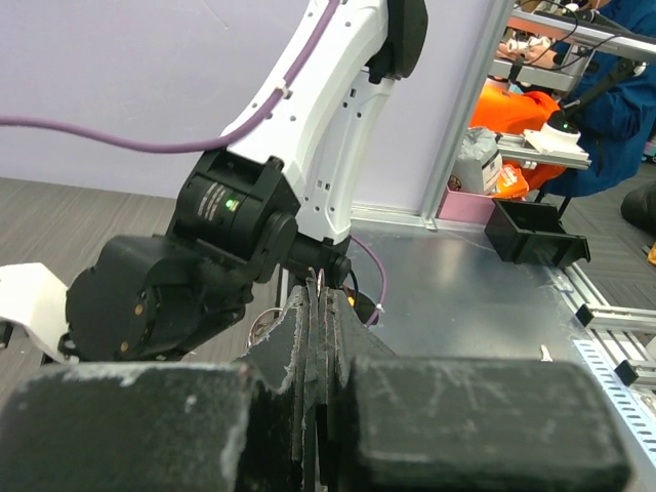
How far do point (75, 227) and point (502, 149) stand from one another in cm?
112.7

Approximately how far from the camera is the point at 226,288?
0.890 feet

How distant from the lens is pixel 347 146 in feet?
1.41

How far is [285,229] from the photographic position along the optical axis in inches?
11.12

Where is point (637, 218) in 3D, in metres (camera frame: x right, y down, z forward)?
(2.189, -0.208, 2.826)

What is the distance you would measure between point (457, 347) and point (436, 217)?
34.9cm

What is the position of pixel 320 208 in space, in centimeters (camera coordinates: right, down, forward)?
(-1.0, -4.5, 46.5)

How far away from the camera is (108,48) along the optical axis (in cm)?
64.7

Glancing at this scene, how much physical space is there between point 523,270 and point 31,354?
2.564ft

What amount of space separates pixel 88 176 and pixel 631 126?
1415 mm

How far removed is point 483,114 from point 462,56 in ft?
2.36

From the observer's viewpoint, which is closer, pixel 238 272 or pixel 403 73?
pixel 238 272

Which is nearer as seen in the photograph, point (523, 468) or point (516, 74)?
point (523, 468)

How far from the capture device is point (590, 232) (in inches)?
105.62

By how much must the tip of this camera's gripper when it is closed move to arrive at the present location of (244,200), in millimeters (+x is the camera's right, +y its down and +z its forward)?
(-53, -50, 118)

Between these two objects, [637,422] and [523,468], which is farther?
[637,422]

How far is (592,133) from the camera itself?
1234 millimetres

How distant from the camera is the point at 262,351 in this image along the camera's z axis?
0.282 ft

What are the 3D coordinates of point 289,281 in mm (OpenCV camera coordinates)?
(-61, 51, 622)

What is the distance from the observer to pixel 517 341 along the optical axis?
0.61m

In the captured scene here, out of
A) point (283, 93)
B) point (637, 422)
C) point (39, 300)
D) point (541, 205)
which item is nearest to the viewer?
point (39, 300)

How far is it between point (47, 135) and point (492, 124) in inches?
49.02

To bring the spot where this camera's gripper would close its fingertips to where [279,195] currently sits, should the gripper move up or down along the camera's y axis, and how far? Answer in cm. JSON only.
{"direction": "up", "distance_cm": 5.5}

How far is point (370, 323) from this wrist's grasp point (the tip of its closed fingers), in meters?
0.46

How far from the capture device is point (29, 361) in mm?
458

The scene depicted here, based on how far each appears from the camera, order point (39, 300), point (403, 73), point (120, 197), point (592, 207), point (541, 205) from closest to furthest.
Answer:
point (39, 300) → point (403, 73) → point (120, 197) → point (541, 205) → point (592, 207)

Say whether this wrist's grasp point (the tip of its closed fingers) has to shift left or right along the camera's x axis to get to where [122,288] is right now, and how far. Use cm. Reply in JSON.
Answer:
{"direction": "left", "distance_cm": 10.5}
